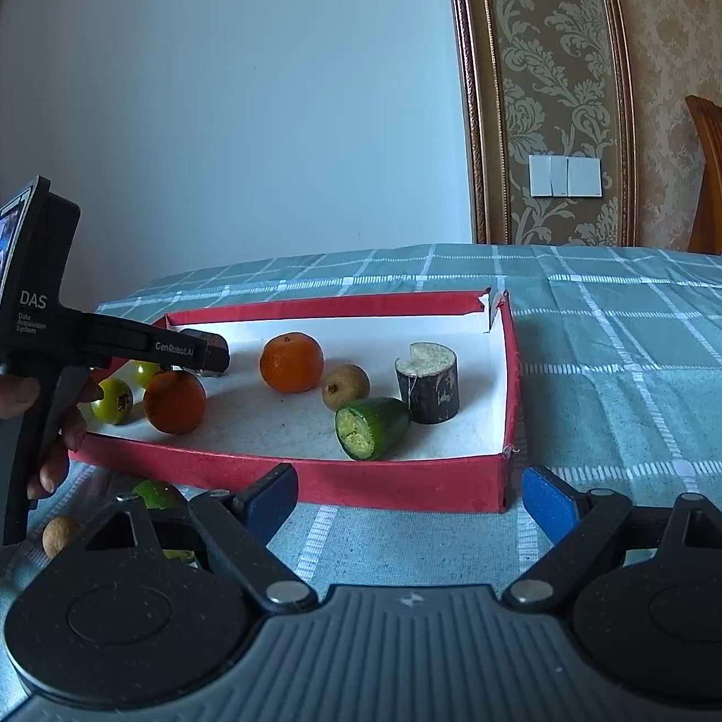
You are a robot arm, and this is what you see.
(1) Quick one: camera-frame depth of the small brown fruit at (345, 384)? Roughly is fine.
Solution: roughly 9 inches
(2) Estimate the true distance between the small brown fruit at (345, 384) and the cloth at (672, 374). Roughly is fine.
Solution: roughly 9 inches
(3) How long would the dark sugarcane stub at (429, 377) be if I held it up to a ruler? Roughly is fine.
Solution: roughly 2 inches
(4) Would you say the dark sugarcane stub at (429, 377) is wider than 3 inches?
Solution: nope
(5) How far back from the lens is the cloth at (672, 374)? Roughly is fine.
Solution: roughly 10 inches
